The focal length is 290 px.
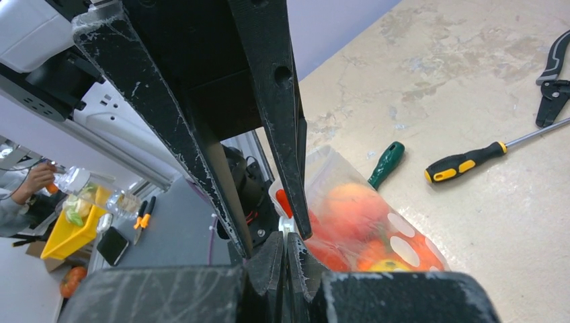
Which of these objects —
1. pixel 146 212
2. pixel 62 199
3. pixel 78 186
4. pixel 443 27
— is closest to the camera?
pixel 443 27

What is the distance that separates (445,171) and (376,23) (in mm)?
478

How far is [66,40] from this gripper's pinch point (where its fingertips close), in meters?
0.297

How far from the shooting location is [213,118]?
15.8 cm

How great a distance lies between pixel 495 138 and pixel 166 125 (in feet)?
1.437

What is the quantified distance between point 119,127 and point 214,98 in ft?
1.109

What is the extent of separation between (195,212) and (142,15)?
2.051 ft

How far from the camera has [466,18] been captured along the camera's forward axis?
21.76 inches

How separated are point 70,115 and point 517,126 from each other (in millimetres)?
612

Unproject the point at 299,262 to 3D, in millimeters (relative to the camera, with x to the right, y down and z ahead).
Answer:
(3, 31, 95)

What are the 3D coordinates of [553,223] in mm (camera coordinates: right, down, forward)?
(291, 64, 318)

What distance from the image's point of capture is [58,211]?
4.513ft

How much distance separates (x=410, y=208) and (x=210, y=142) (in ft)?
1.155

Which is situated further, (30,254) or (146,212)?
(30,254)

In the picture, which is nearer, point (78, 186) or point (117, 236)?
point (78, 186)

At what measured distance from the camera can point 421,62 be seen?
0.556 m

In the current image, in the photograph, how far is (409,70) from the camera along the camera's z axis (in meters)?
0.562

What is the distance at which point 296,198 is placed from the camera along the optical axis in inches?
5.57

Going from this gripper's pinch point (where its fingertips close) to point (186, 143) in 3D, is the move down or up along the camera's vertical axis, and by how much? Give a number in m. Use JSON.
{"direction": "up", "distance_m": 0.045}

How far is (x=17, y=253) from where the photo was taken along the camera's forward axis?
2.227 m

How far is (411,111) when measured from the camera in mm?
508

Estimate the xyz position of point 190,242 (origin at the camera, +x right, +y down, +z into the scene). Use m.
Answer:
(-0.218, 0.169, 0.637)

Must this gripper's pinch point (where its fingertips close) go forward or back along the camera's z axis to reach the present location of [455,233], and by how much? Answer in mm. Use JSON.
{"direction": "forward", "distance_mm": 220}

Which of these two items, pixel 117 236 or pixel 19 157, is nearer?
pixel 117 236

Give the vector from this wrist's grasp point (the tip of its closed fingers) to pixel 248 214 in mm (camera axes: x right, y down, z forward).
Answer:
(-80, 62, 427)

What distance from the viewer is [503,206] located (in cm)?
35.2

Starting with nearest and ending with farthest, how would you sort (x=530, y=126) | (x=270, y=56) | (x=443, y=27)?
(x=270, y=56) → (x=530, y=126) → (x=443, y=27)
